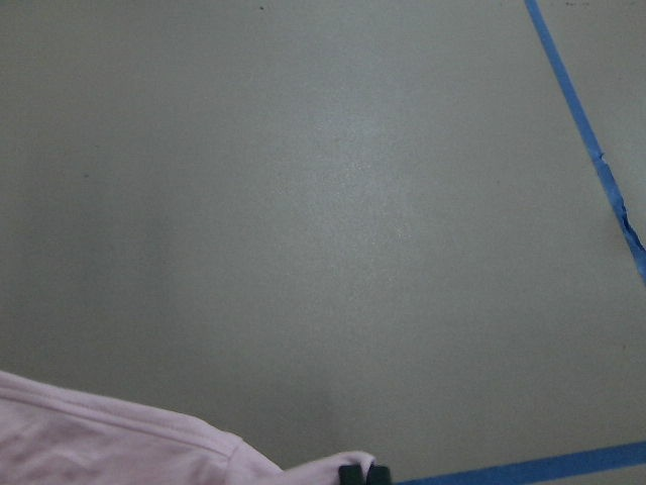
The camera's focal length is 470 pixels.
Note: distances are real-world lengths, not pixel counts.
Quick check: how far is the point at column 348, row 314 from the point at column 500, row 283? ~9 cm
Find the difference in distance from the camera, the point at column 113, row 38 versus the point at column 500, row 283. ~5 cm
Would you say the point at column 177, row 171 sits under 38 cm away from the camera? Yes
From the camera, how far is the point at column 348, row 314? ~25 cm
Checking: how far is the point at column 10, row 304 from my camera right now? ~24 cm
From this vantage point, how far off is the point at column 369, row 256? ~27 cm
